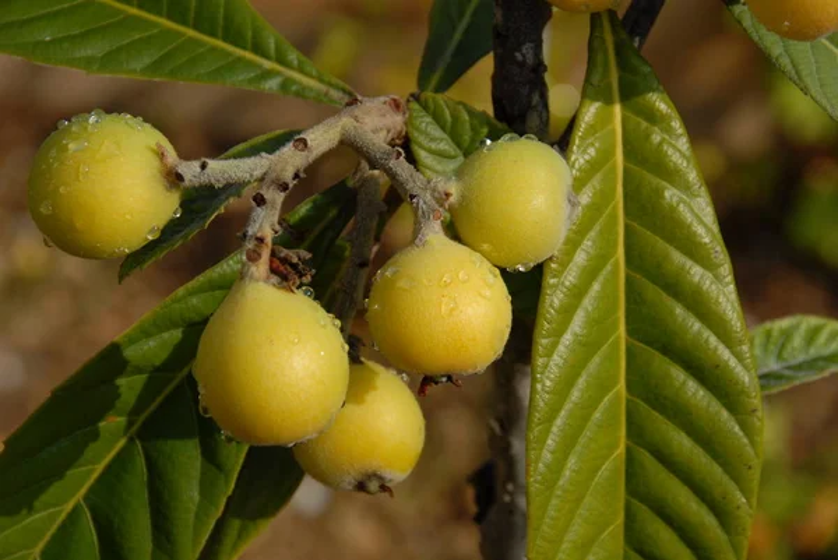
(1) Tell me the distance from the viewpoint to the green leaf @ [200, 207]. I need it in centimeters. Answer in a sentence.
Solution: From the lens, the green leaf @ [200, 207] is about 38.0 cm away.
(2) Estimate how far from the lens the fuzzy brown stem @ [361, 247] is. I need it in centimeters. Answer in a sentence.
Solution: The estimated depth of the fuzzy brown stem @ [361, 247] from the camera is 37.3 cm.
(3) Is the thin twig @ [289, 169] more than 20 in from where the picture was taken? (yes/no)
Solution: No
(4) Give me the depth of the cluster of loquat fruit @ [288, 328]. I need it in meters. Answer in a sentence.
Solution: Along the camera's viewing axis, the cluster of loquat fruit @ [288, 328] is 0.318 m out.
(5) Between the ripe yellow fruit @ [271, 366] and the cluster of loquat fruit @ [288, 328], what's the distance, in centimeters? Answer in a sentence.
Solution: The vector from the ripe yellow fruit @ [271, 366] to the cluster of loquat fruit @ [288, 328] has a length of 0.9 cm.
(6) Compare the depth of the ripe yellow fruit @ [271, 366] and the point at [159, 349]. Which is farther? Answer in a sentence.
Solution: Of the ripe yellow fruit @ [271, 366] and the point at [159, 349], the more distant from the viewpoint is the point at [159, 349].
